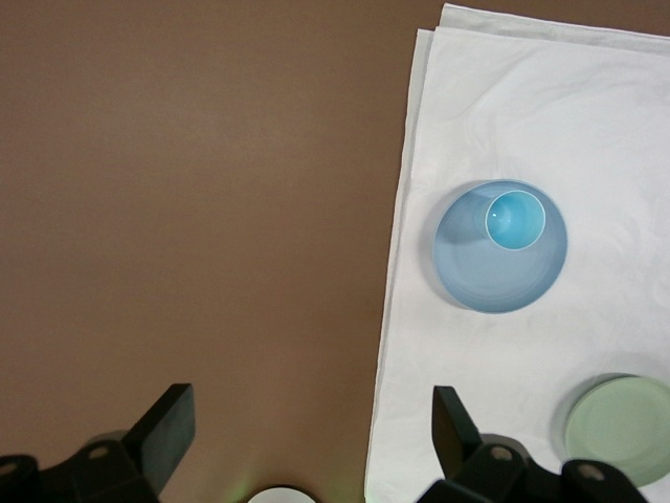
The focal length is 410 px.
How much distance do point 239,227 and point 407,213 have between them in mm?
252

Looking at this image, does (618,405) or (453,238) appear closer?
(453,238)

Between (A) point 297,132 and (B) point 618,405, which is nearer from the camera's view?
(A) point 297,132

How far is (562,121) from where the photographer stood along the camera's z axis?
576 mm

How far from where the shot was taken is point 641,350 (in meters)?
0.64

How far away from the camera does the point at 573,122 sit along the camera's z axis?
576 mm

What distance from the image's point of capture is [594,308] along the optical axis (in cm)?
62.8

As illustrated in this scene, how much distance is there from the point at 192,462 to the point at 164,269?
33.4cm

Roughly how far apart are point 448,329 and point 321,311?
7.88 inches

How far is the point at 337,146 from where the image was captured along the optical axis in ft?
1.92

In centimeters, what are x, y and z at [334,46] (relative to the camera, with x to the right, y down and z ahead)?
(-0.5, -29.1, 56.1)

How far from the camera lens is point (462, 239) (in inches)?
23.74

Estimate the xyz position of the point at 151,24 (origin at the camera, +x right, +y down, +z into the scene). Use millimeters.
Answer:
(-259, -320, 556)

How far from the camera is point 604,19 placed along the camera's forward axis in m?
0.55

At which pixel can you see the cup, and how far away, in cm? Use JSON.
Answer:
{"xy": [516, 220], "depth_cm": 56.9}

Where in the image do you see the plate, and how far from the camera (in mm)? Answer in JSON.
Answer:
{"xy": [483, 280], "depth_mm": 613}

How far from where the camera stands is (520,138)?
22.87 inches

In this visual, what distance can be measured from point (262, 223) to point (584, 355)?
549mm
